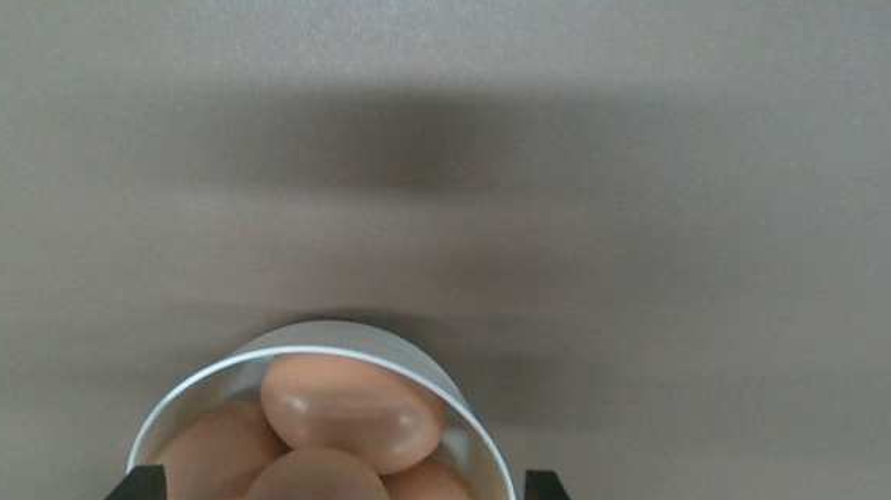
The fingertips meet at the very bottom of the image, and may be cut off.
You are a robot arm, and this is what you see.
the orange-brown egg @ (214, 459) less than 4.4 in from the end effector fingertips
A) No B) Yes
B)

